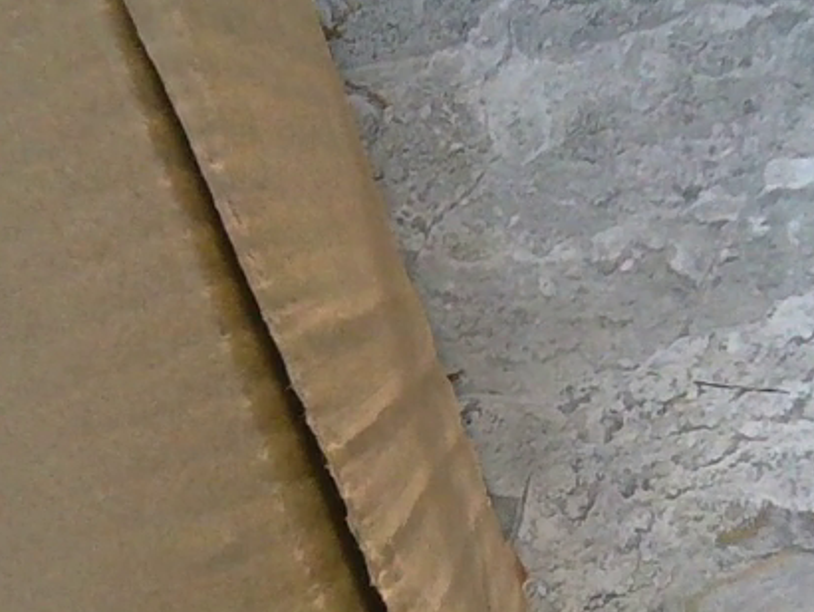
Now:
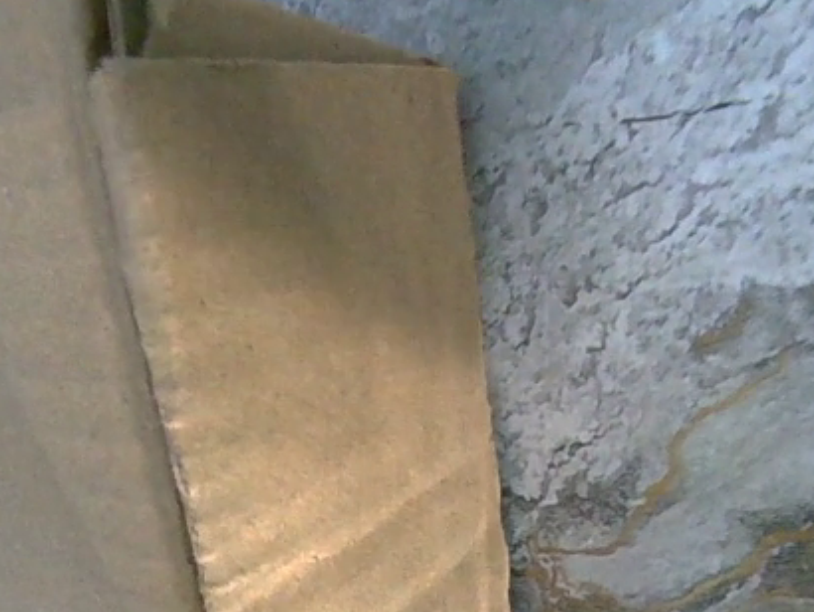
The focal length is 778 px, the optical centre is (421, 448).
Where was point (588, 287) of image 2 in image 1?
[645, 486]
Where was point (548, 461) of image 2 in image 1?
[585, 605]
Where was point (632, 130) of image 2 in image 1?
[701, 389]
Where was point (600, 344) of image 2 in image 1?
[647, 527]
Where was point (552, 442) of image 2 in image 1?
[591, 591]
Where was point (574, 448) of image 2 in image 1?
[609, 597]
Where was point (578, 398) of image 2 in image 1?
[620, 562]
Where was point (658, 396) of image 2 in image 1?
[686, 568]
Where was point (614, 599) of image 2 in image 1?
out of view
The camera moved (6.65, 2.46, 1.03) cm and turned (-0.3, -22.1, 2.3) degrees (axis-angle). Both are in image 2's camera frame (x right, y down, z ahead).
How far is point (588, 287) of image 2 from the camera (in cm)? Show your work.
Same point in image 1: (645, 486)
Lens distortion: small
Corrected for the turn = (645, 486) rotated by (0.3, 22.1, -2.3) degrees = (1034, 472)
Disparity in x = 1034 - 588 = 446 px
Pixels from centre = 1034 - 421 = 613 px
Depth = (focal length × move right - pixels from centre × move ahead) / disparity = (778 × 6.65 - 613 × 1.03) / 446 = (5173.7 - 631.39) / 446 = 4542.31 / 446 = 10.2 cm
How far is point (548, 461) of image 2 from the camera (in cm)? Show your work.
Same point in image 1: (585, 605)
Lens distortion: small
Corrected for the turn = (585, 605) rotated by (0.3, 22.1, -2.3) degrees = (953, 614)
Disparity in x = 953 - 548 = 405 px
Pixels from centre = 953 - 421 = 532 px
Depth = (focal length × move right - pixels from centre × move ahead) / disparity = (778 × 6.65 - 532 × 1.03) / 405 = (5173.7 - 547.96) / 405 = 4625.74 / 405 = 11.4 cm
